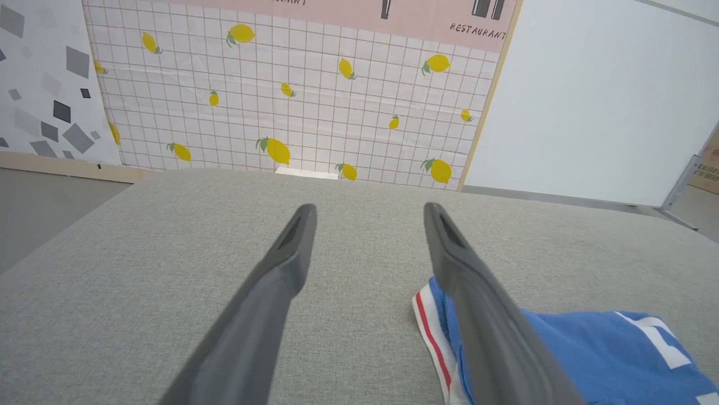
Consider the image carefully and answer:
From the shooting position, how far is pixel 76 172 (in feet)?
3.309

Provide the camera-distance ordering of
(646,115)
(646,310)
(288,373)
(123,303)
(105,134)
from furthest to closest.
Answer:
(646,115), (105,134), (646,310), (123,303), (288,373)

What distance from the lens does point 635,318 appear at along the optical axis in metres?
0.231

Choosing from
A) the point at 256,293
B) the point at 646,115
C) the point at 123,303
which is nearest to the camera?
the point at 256,293

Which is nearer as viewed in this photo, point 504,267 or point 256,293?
point 256,293

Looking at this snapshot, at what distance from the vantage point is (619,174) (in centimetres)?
119.9

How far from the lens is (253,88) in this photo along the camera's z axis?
0.858m

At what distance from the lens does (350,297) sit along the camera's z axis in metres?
0.251

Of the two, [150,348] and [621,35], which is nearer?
[150,348]

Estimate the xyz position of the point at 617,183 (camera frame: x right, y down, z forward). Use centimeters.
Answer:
(119.8, -3.8, 121.9)

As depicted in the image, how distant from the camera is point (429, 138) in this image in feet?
3.085

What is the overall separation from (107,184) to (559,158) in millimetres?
1853

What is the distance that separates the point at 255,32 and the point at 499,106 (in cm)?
89.8

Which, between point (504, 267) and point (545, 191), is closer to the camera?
point (504, 267)

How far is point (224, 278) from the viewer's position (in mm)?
255

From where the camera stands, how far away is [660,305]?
288 mm

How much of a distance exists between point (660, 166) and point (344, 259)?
1.661m

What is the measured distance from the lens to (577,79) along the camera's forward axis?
1003 millimetres

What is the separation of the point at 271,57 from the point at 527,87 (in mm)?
924

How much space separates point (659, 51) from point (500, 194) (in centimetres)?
77.9

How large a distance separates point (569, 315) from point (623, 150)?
1.357 meters

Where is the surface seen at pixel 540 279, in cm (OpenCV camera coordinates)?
(20.5, 9.9, 30.0)

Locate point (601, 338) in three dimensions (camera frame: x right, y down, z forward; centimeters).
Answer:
(19.8, 12.0, 21.1)
